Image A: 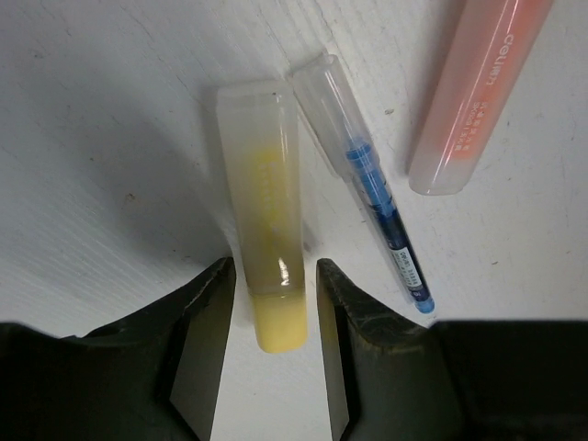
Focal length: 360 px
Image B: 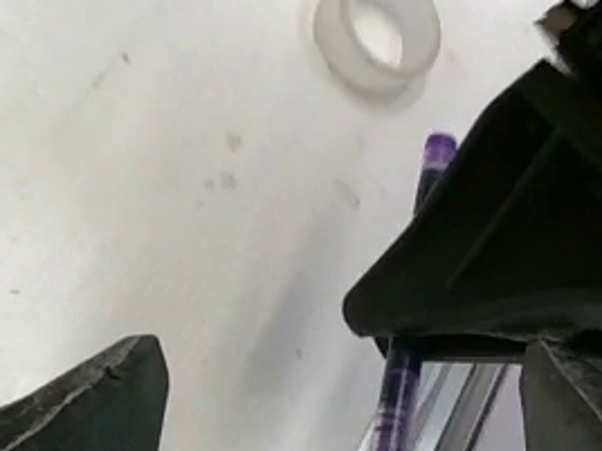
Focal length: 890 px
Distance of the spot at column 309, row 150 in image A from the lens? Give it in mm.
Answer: 125mm
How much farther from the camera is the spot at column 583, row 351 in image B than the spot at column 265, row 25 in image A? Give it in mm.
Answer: 110mm
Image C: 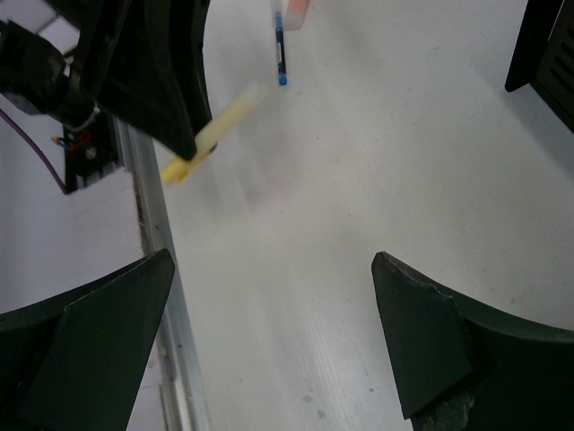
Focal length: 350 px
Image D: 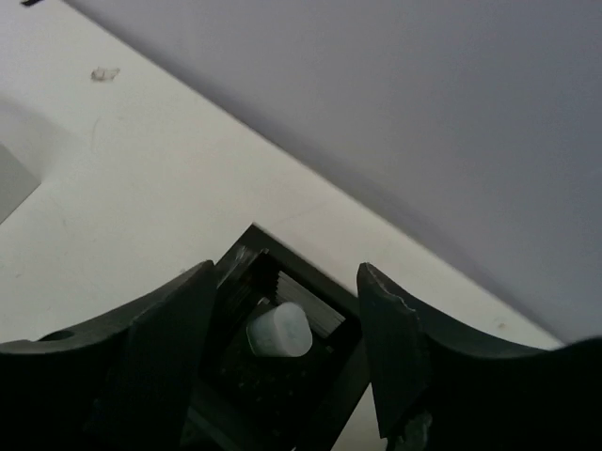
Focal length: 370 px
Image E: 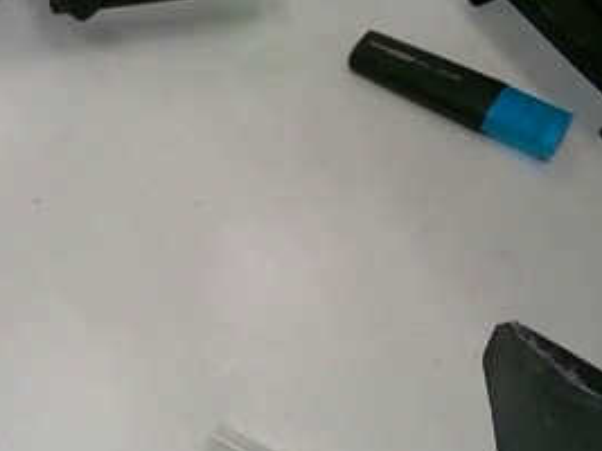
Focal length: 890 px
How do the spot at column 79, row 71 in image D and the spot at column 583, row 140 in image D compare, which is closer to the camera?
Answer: the spot at column 583, row 140 in image D
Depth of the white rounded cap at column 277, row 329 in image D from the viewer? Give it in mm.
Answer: 215mm
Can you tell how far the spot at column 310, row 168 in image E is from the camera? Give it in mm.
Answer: 400mm
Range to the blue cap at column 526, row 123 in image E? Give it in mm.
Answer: 393mm
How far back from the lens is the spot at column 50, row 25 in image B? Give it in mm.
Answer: 300mm
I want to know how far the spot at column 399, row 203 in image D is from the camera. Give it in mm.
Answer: 377mm
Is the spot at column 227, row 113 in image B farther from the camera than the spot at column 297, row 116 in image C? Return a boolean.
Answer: false
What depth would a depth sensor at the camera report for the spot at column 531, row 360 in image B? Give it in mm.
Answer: 134mm
